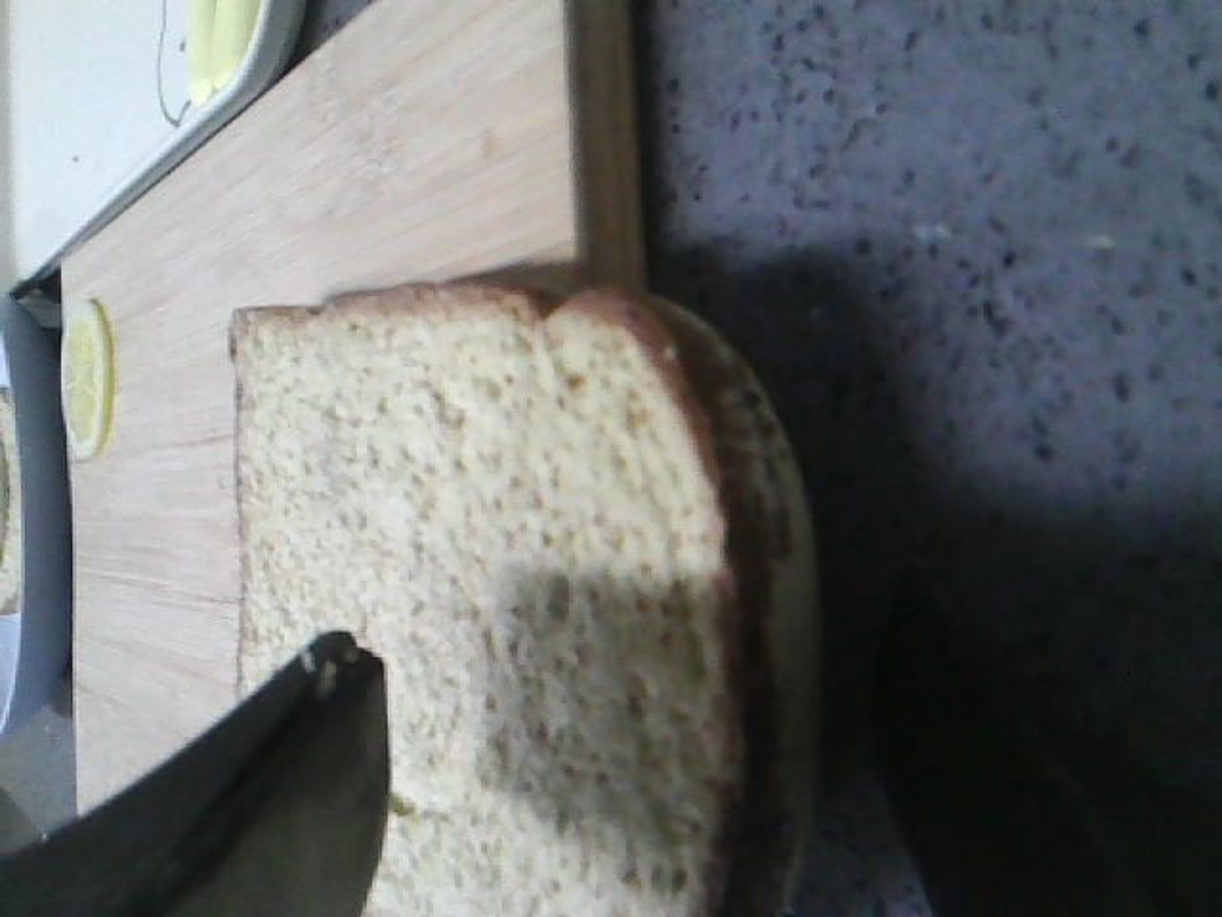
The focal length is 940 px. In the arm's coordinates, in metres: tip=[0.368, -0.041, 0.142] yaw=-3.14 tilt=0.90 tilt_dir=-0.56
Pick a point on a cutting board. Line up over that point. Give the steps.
Cutting board: at (451, 138)
Spot straight below the gripper: (636, 693)
Gap right in the picture: about -0.064 m
Gap up in the picture: about 0.094 m
Picture right, in the arm's axes = (cos(yaw), sin(yaw)) = (cos(-3.14), sin(-3.14)) = (-1.000, -0.002)
Picture up, in the arm's axes = (-sin(yaw), cos(yaw)) = (0.002, -1.000)
Move = gap right * picture right + gap up * picture up = -0.064 * (-1.000, -0.002) + 0.094 * (0.002, -1.000) = (0.064, -0.094) m
New position = tip + move = (0.368, -0.041) + (0.064, -0.094) = (0.432, -0.135) m
Length of the move = sqrt(0.064^2 + (-0.094)^2) = 0.114 m
Lined up to begin with (within 0.02 m)? 0.114 >= 0.02, so no
